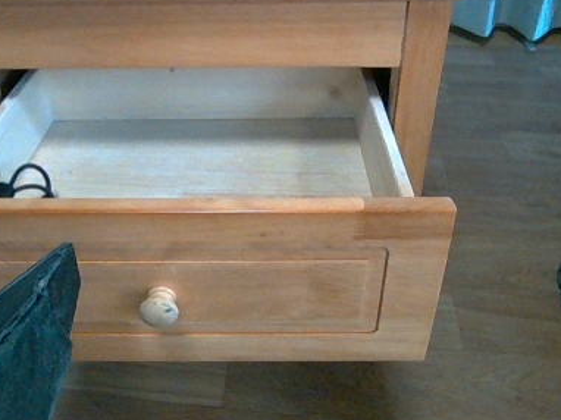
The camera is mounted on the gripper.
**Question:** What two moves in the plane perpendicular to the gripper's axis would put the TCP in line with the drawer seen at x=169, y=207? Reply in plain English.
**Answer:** Go 6.4 cm to the left and 15.0 cm down.

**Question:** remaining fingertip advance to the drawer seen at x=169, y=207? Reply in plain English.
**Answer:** 20.5 cm from the fingertips.

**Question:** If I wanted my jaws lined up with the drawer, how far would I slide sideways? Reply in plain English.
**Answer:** Close to 6.4 cm to the left.

